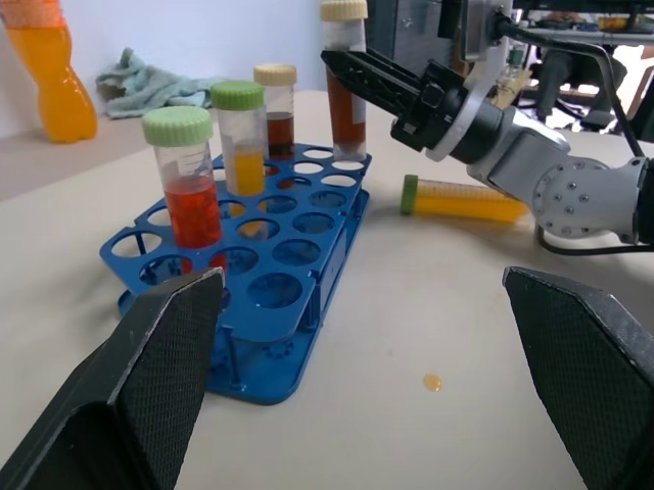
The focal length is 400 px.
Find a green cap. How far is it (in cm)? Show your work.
Position in the image: (409, 195)
Endpoints: (406, 214), (412, 175)
Apparent span = √((412 − 406)² + (214 − 175)²) = 39 px
Real span ≈ 3.6 cm
Distance from the camera = focal length × real span ÷ apparent span = 400 × 3.6 ÷ 39 = 36.9 cm
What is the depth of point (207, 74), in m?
0.789
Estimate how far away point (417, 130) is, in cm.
29.5
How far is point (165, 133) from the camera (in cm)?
19.3
